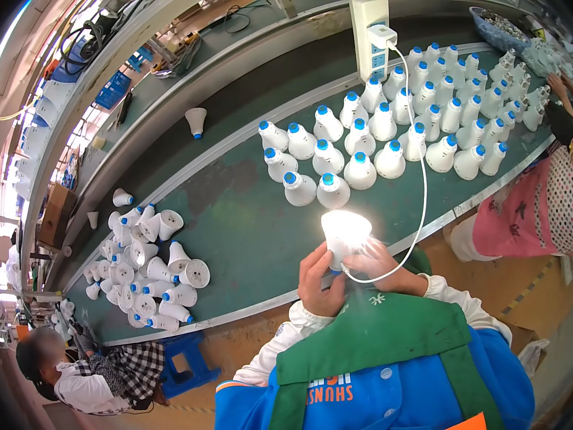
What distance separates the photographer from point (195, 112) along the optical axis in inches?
21.31

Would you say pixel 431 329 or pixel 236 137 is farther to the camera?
pixel 236 137

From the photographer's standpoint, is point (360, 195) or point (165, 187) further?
point (165, 187)

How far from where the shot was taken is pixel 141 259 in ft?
1.563

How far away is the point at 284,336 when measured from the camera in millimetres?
327

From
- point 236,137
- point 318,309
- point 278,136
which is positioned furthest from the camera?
point 236,137

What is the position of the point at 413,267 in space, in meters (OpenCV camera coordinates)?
(0.286, 0.116, 0.425)

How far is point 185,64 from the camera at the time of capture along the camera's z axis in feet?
2.281

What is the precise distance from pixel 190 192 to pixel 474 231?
3.311 feet

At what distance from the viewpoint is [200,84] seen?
1.822ft

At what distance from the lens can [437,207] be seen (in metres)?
0.362

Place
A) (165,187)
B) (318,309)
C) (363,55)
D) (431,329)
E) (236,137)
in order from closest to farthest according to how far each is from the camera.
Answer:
1. (431,329)
2. (318,309)
3. (363,55)
4. (236,137)
5. (165,187)

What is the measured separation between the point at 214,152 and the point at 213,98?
21.6 centimetres

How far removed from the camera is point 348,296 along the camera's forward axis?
1.044 ft

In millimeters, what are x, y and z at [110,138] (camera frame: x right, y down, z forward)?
(-963, -423, 861)

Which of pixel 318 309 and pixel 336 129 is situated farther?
pixel 336 129

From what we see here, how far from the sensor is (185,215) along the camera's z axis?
541 mm

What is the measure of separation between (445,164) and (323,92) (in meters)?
0.329

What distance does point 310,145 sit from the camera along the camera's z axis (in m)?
0.431

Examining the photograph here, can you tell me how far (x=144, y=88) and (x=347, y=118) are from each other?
1054 mm

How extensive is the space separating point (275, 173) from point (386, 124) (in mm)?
250

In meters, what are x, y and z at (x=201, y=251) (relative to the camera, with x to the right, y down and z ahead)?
(-0.207, 0.088, 0.503)

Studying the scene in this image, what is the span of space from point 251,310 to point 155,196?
0.452 meters
